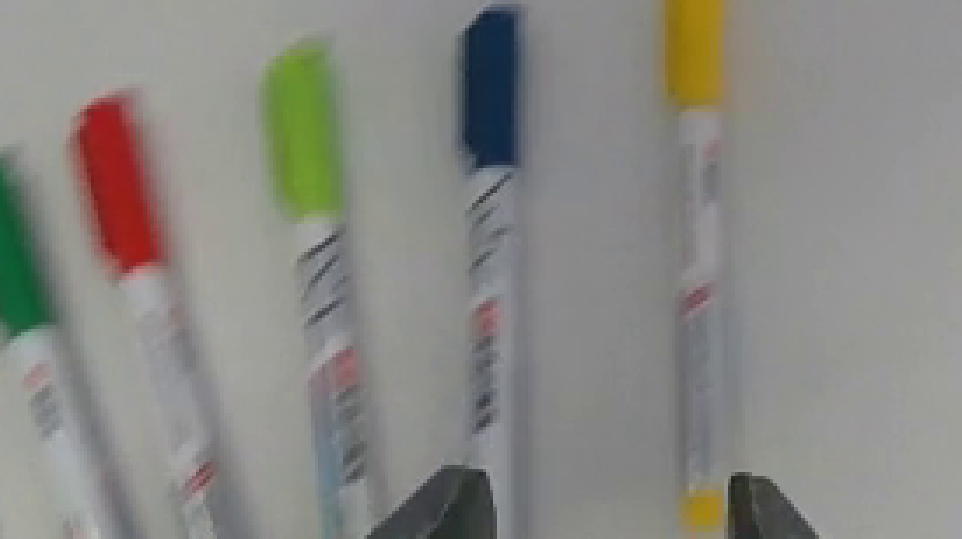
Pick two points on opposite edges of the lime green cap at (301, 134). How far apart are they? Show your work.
Physical size ~ 4.1 cm
Endpoints: (294, 48), (309, 216)
Size in the image = sqrt((309 - 294)**2 + (216 - 48)**2) = 169 px
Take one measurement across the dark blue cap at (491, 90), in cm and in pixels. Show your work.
Physical size ~ 3.9 cm
Endpoints: (491, 8), (491, 166)
Size in the image = 166 - 8 = 158 px
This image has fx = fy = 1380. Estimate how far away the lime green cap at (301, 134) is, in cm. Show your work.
Distance from the camera = focal length * physical size / size in the image = 1380 * 4.1 / 169 = 33.5 cm
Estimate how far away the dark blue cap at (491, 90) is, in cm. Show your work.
Distance from the camera = focal length * physical size / size in the image = 1380 * 3.9 / 158 = 34.1 cm
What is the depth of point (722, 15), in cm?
34.4
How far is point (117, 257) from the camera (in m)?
0.301
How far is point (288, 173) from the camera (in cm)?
31.1
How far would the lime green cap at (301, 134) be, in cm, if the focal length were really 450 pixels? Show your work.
Distance from the camera = focal length * physical size / size in the image = 450 * 4.1 / 169 = 10.9 cm
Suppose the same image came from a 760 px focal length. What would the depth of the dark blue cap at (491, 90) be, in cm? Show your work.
Distance from the camera = focal length * physical size / size in the image = 760 * 3.9 / 158 = 18.8 cm
